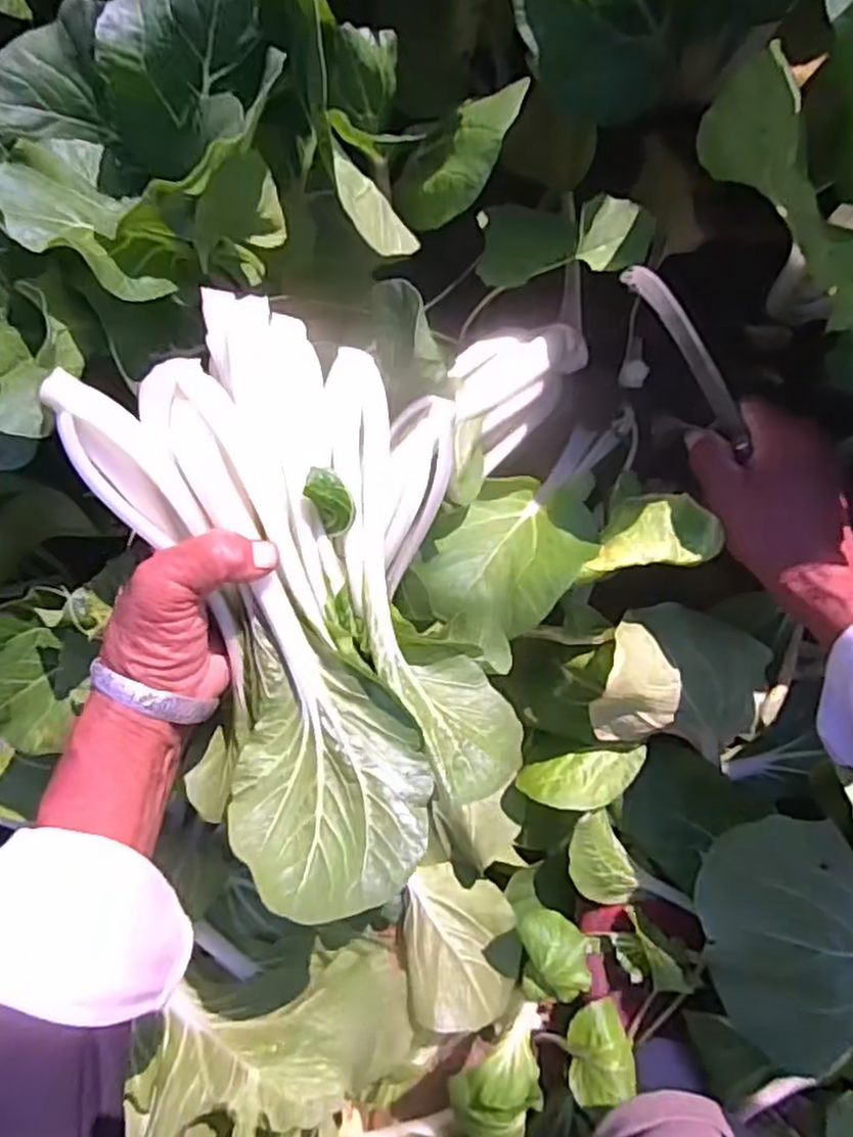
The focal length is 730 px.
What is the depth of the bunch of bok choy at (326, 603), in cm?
31.8
